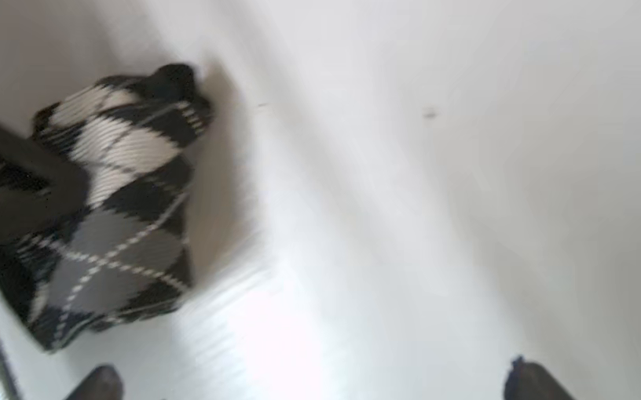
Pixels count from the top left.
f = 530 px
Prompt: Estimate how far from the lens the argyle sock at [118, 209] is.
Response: That's 19.0cm.

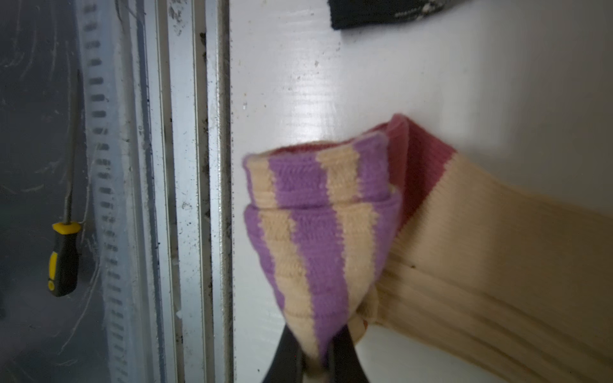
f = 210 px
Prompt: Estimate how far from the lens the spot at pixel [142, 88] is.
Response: That's 14.6cm.

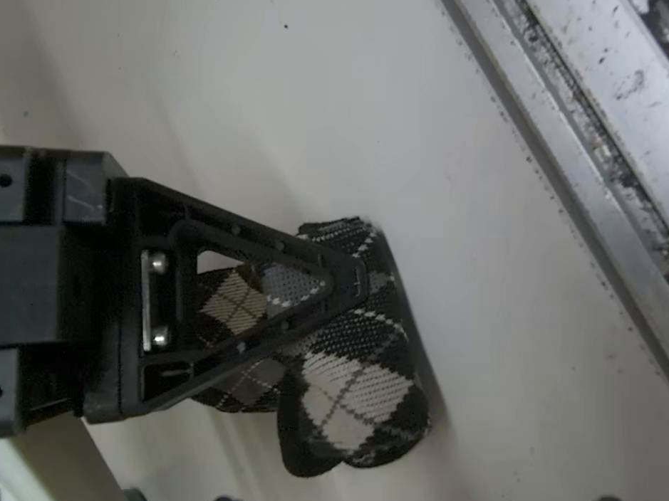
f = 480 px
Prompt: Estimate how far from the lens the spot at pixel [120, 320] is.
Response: That's 14.5cm.

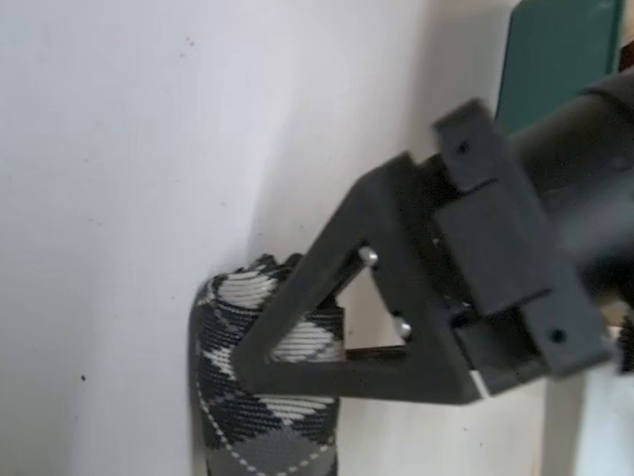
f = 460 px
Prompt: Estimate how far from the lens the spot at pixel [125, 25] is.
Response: That's 16.2cm.

